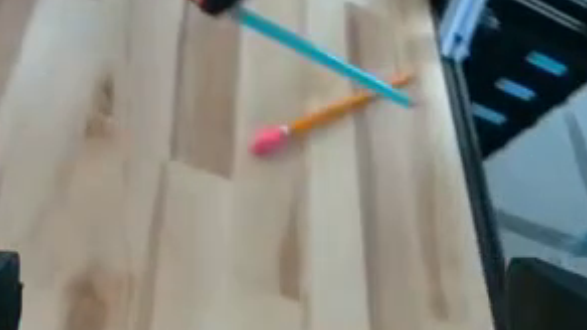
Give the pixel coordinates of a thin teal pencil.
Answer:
(320, 47)

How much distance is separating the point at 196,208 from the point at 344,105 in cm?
15.6

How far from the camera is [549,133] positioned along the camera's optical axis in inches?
88.06

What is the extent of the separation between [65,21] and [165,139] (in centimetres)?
9.6

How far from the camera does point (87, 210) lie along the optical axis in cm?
31.6

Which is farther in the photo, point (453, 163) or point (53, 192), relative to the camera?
point (453, 163)

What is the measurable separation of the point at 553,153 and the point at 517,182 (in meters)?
0.28

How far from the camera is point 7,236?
0.941 feet

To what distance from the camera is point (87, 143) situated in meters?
0.34

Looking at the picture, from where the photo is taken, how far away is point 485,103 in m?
0.76

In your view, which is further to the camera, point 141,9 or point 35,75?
point 141,9

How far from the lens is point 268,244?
36.4 cm

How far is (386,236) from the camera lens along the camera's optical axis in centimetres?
41.7

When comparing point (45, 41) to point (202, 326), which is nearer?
point (202, 326)

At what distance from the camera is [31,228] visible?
0.30 metres

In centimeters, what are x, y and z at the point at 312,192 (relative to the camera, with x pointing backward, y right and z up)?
(-40.5, 1.0, -1.7)

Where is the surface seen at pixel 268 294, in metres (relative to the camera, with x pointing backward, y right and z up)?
(-0.345, -0.014, -0.069)

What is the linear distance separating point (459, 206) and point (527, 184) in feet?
5.37
